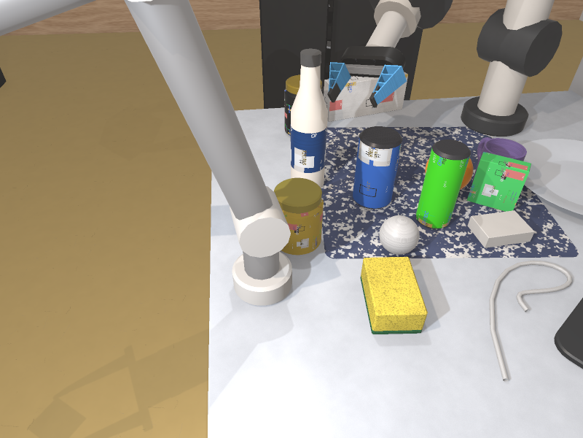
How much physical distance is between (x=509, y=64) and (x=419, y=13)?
243mm

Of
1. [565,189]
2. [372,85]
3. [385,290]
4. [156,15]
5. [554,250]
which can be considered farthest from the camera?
[372,85]

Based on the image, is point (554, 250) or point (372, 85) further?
point (372, 85)

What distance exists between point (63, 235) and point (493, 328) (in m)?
1.54

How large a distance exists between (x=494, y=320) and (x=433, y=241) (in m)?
0.15

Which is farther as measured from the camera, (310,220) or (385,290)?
(310,220)

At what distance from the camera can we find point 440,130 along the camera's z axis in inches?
36.32

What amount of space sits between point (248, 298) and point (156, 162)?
5.232 ft

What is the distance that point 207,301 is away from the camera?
1360 mm

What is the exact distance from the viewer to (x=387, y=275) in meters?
0.55

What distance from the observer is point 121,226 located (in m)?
1.64

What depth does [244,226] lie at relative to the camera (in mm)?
474

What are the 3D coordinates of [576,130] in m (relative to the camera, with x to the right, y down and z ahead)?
(0.616, -0.191, 0.923)

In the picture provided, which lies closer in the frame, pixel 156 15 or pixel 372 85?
pixel 156 15

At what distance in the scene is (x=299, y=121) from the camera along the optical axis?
0.67m

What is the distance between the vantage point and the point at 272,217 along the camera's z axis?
0.47 m

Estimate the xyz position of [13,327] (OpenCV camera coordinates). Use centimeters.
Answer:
(-83.6, 32.6, 128.5)

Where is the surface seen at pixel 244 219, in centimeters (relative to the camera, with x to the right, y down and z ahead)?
(-5.3, 0.0, 47.9)

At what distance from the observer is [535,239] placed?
655 mm

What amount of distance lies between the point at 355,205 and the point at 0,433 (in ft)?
3.41

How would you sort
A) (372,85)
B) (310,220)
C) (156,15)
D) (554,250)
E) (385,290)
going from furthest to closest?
1. (372,85)
2. (554,250)
3. (310,220)
4. (385,290)
5. (156,15)

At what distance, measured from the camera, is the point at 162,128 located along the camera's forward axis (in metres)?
2.25

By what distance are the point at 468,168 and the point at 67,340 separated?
1178 mm
